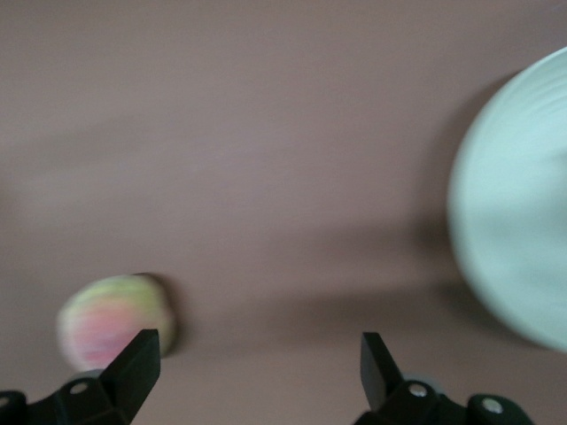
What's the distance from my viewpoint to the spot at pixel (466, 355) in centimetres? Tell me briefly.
Looks like 28 cm.

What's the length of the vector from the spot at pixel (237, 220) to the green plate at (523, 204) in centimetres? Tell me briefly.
Around 23 cm.

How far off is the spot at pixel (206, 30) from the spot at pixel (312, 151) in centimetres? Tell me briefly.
Close to 14 cm.

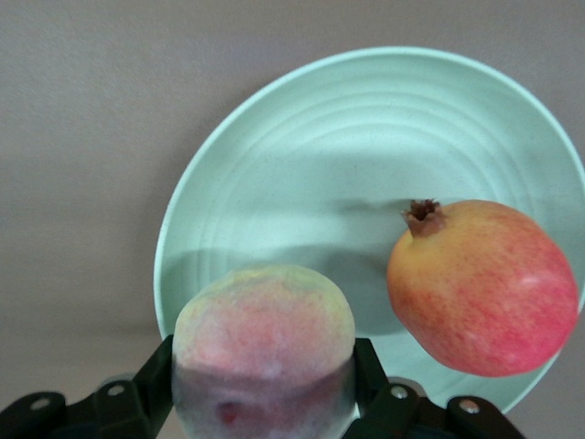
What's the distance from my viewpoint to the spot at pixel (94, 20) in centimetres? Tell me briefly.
Looks like 16 cm.

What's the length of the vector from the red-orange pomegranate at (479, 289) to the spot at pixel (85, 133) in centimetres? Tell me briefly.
Around 19 cm.

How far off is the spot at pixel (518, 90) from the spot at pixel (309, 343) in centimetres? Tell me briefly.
Close to 14 cm.

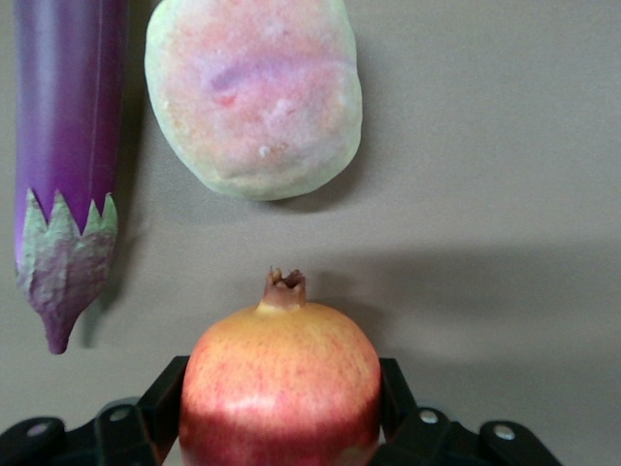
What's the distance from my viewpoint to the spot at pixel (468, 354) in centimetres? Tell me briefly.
Looks like 17 cm.

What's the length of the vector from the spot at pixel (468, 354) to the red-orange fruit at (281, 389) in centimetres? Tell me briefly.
Around 10 cm.

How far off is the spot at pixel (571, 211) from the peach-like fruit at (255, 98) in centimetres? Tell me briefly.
Close to 14 cm.

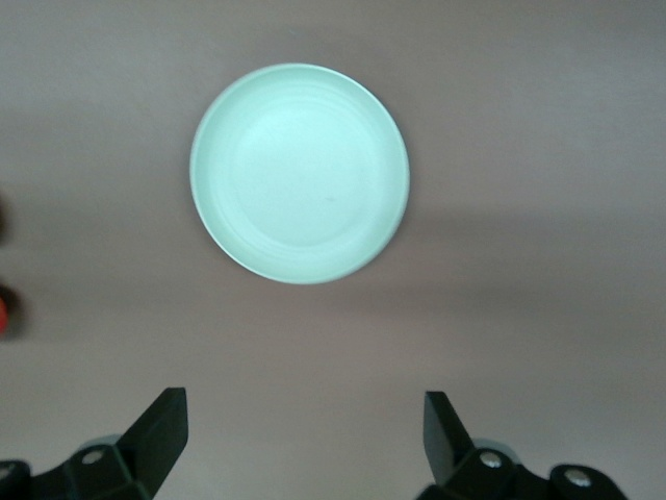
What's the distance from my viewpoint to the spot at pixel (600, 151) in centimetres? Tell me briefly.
Looks like 43 cm.

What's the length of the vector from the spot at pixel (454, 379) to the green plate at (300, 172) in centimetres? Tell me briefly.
Around 32 cm.

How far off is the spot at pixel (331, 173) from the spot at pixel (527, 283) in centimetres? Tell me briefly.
Close to 26 cm.

